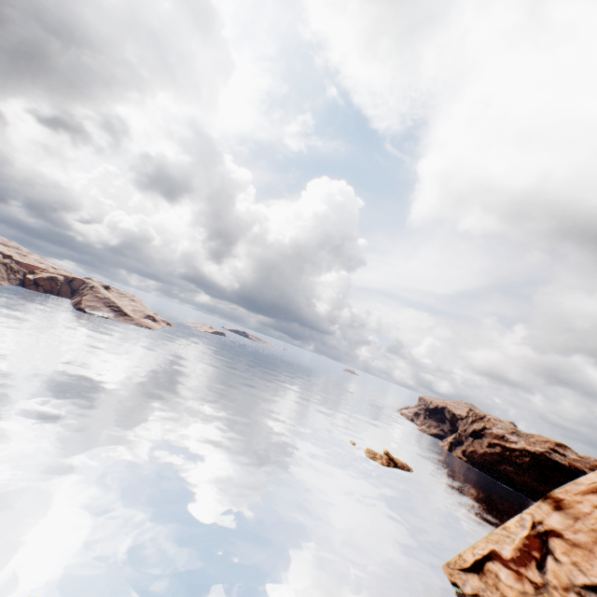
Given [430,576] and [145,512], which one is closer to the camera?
[145,512]

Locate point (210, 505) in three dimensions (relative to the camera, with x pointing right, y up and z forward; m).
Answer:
(-8.71, -20.41, 29.48)

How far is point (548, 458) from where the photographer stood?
69000mm

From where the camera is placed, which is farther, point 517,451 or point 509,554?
point 517,451

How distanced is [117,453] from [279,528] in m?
18.9

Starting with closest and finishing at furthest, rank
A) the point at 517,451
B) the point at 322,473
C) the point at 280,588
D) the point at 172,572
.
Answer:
the point at 172,572 < the point at 280,588 < the point at 322,473 < the point at 517,451

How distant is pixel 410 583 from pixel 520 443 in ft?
220

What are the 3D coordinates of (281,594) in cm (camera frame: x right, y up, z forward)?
(-129, -2215, 2233)

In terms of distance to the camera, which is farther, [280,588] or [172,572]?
[280,588]

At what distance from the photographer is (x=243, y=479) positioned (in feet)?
119

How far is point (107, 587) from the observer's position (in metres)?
18.5

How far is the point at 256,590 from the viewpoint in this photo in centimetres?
2195

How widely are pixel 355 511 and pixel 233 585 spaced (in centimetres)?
2140

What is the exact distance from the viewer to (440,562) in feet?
111

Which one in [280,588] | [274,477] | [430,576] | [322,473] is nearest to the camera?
[280,588]

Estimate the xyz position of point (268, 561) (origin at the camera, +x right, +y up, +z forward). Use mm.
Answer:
(-2547, -22061, 25078)

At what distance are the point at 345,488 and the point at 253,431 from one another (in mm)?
18010

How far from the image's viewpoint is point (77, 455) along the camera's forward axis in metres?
29.7

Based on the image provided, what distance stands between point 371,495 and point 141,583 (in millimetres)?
34321

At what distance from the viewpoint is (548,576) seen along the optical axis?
31.6m

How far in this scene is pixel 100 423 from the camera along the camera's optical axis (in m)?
37.3

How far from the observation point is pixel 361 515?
37.8 m

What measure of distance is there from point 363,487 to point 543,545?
2163 centimetres
